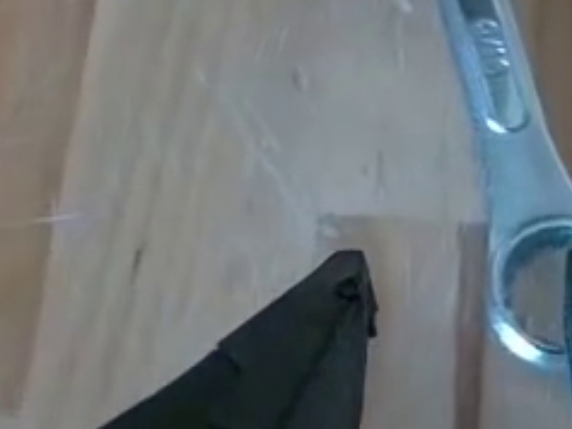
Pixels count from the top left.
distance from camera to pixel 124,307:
0.131 m
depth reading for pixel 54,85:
0.142 m
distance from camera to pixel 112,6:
0.143 m
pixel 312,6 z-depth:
0.135 m
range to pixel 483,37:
0.127 m
